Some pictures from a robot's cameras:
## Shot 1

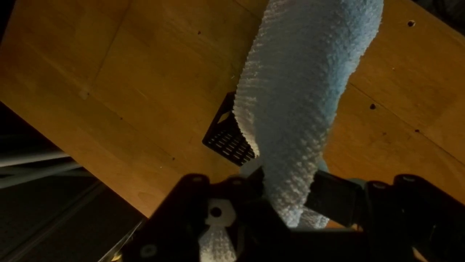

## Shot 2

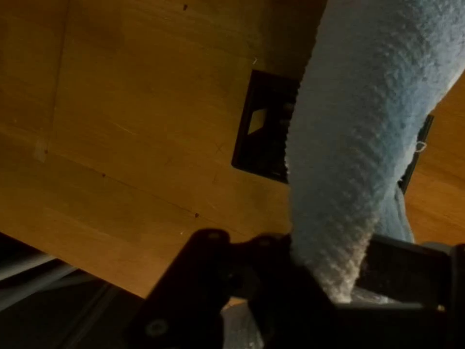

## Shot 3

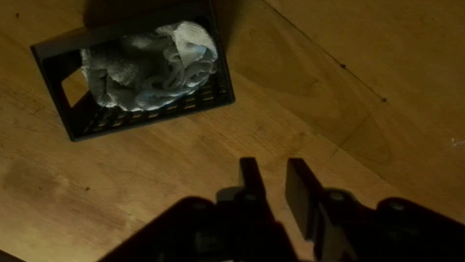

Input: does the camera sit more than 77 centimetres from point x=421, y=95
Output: No
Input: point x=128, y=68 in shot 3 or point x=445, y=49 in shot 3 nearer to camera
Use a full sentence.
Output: Between point x=445, y=49 in shot 3 and point x=128, y=68 in shot 3, the nearer to the camera turns out to be point x=128, y=68 in shot 3.
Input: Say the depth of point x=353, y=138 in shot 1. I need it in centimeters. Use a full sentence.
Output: The estimated depth of point x=353, y=138 in shot 1 from the camera is 44.8 centimetres.
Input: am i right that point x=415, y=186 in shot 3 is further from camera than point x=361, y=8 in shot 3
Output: Yes
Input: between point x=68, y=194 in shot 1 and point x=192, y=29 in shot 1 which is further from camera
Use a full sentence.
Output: Of point x=68, y=194 in shot 1 and point x=192, y=29 in shot 1, the more remote from the camera is point x=68, y=194 in shot 1.
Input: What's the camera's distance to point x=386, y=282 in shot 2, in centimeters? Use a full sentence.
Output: The distance from the camera to point x=386, y=282 in shot 2 is 12.5 centimetres.
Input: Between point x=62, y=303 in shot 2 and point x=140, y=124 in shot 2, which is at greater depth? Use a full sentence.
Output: From the camera's viewpoint, the farther of point x=62, y=303 in shot 2 and point x=140, y=124 in shot 2 is point x=62, y=303 in shot 2.
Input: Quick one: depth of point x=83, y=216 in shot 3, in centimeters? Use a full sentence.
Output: The estimated depth of point x=83, y=216 in shot 3 from the camera is 46.1 centimetres.
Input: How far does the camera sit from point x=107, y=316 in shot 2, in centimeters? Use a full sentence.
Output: Point x=107, y=316 in shot 2 lies at roughly 106.2 centimetres from the camera.
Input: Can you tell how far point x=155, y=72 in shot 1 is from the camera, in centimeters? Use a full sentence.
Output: Measured from the camera, point x=155, y=72 in shot 1 is 50.6 centimetres away.
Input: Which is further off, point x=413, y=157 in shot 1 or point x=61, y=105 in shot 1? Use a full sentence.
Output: Of point x=413, y=157 in shot 1 and point x=61, y=105 in shot 1, the one with the larger depth is point x=61, y=105 in shot 1.
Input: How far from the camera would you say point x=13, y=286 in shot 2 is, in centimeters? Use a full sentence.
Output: From where the picture was taken, point x=13, y=286 in shot 2 is about 102.3 centimetres away.
